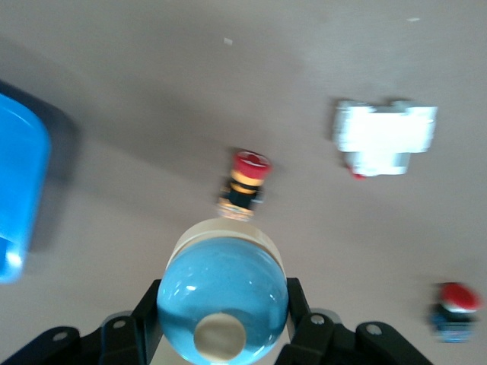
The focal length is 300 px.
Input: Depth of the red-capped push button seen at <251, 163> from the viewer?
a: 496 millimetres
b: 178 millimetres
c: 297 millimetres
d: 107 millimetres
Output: c: 297 millimetres
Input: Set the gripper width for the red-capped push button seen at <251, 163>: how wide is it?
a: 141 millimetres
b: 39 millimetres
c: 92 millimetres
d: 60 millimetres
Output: b: 39 millimetres
